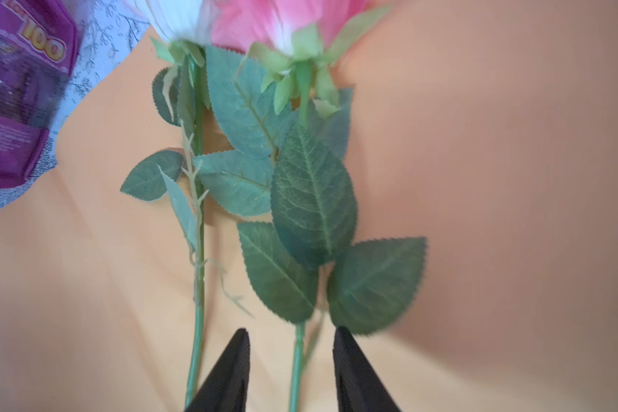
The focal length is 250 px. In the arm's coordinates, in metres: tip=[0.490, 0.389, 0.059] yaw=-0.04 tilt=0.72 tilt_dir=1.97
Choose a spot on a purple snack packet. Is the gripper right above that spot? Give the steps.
Purple snack packet: pixel (11, 39)
Where the gripper would land: (312, 319)
Error right in the image ≈ -0.217 m
Error up in the image ≈ 0.179 m
Image right, in the arm's axes = (cos(yaw), sin(yaw)) = (cos(-0.04), sin(-0.04)) = (0.999, -0.040)
Image up, in the arm's axes = (-sin(yaw), cos(yaw)) = (0.040, 0.999)
Move = error right × image right + error up × image up = -0.217 × (0.999, -0.040) + 0.179 × (0.040, 0.999) = (-0.210, 0.188) m
Goal = tip + move = (0.490, 0.389) + (-0.210, 0.188) = (0.280, 0.577) m
Distance to move = √((-0.210)² + 0.188²) = 0.282 m
Lined up (within 0.02 m)? 0.282 ≥ 0.02, so no
